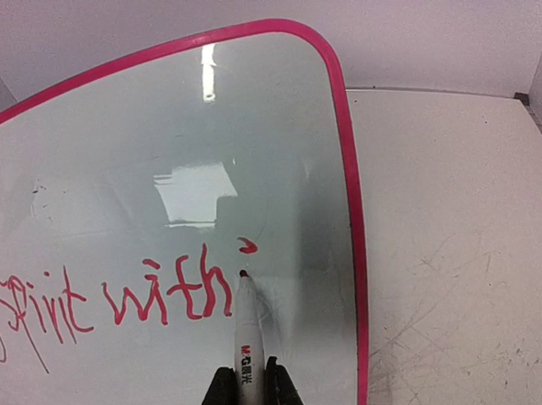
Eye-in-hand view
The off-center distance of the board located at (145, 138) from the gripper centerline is 0.047 m left.
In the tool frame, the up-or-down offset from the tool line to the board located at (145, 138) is 0.062 m up.
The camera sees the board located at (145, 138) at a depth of 0.129 m.
